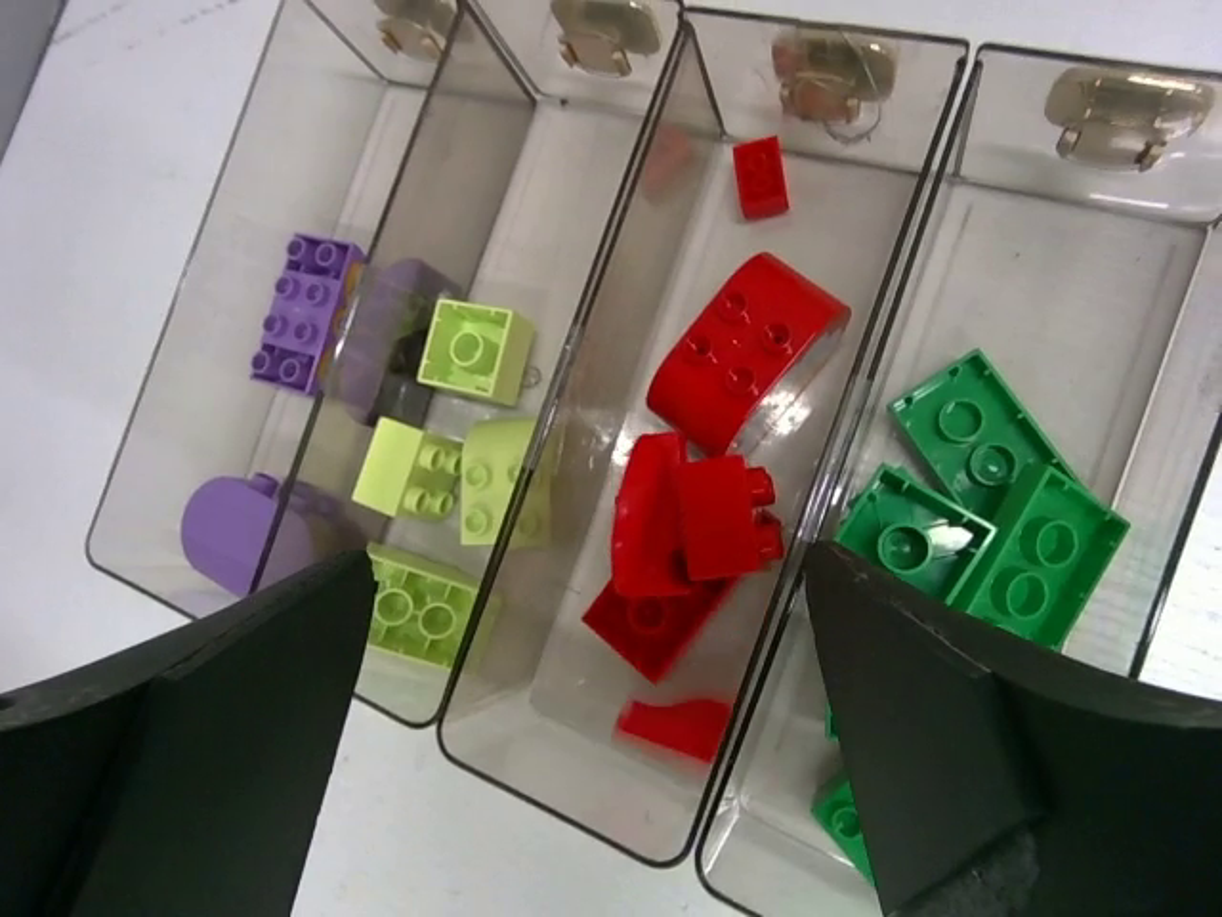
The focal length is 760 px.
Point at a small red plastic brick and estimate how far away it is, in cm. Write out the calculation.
Location: (757, 161)
Opposite edges: (754, 141), (766, 216)
Apparent size = √((766 - 754)² + (216 - 141)²) = 76 px
Physical size ≈ 2.6 cm
Distance from the camera = focal length × physical size / apparent size = 760 × 2.6 / 76 = 26.0 cm
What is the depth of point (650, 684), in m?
0.26
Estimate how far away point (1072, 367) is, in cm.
22.9
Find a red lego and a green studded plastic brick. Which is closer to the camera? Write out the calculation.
Red lego: at (770, 314), depth ≈ 22.0 cm
Green studded plastic brick: at (478, 348), depth ≈ 27.1 cm
Comparison: 22.0 < 27.1
Closer: red lego
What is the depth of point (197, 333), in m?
0.28
